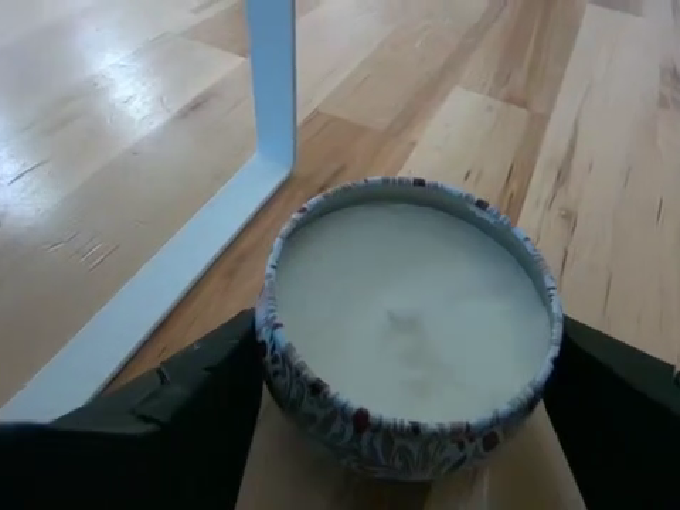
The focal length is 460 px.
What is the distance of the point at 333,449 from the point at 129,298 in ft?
0.231

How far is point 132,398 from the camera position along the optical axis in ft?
0.216

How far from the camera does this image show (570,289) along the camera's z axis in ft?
0.441

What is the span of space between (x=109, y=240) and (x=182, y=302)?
0.031 m

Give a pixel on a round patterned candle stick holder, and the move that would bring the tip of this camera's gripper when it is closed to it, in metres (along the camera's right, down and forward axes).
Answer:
(410, 312), offset (-0.001, -0.009, -0.023)

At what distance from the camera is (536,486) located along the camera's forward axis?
99 millimetres

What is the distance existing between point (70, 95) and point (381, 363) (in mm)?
162

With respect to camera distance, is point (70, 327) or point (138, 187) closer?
point (70, 327)

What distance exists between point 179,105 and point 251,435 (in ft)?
0.421

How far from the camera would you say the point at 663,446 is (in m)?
0.063

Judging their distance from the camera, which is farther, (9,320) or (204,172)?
(204,172)

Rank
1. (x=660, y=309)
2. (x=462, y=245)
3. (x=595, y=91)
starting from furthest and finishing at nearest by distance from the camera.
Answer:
1. (x=595, y=91)
2. (x=660, y=309)
3. (x=462, y=245)

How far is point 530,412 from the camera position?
78 mm

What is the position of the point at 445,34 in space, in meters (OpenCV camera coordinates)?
(0.054, -0.112, 0.232)

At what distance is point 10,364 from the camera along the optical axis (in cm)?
10.7

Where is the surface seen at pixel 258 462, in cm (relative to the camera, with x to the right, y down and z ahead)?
(-1.7, 4.4, 9.8)

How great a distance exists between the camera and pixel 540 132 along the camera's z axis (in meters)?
0.185

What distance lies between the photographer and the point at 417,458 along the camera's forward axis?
74 millimetres
